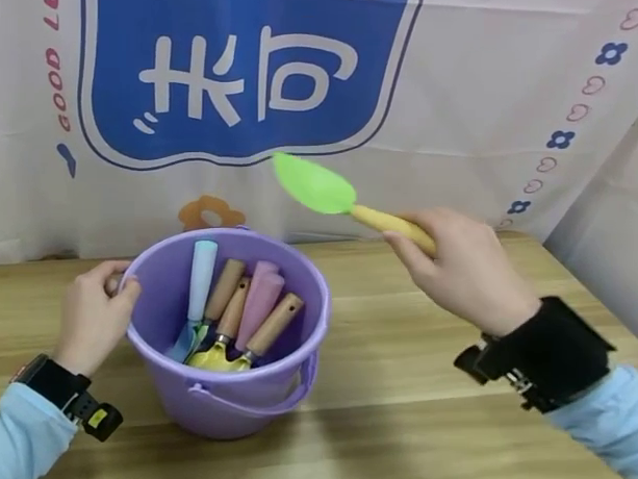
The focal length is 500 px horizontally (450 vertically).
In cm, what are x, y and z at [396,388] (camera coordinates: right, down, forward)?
(8.6, 19.4, 65.2)

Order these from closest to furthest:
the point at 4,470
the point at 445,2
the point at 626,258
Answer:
the point at 4,470 < the point at 445,2 < the point at 626,258

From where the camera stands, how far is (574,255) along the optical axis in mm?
951

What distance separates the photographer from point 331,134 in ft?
2.269

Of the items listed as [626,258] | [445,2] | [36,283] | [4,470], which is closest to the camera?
[4,470]

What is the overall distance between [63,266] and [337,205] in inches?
17.66

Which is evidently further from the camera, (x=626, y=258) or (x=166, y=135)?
(x=626, y=258)

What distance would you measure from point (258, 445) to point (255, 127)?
1.350 feet

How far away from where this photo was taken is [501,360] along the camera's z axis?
0.407 meters

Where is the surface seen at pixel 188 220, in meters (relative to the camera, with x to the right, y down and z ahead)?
(-0.188, -0.030, 0.713)

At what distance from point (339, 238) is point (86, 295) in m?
0.505

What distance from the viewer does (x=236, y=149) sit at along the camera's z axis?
2.107 ft

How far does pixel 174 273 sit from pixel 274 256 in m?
0.117

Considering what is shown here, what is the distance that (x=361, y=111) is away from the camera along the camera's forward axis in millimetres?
673

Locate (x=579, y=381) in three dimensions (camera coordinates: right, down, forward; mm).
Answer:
(164, 101, 388)

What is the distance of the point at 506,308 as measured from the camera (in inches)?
15.41

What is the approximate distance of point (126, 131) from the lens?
0.561m

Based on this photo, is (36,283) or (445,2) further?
(36,283)

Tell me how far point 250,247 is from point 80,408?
0.819 feet

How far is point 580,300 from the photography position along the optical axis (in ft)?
2.674

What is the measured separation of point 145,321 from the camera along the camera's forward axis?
55.2 centimetres

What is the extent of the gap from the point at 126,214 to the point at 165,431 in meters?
0.315

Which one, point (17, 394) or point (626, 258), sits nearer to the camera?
point (17, 394)
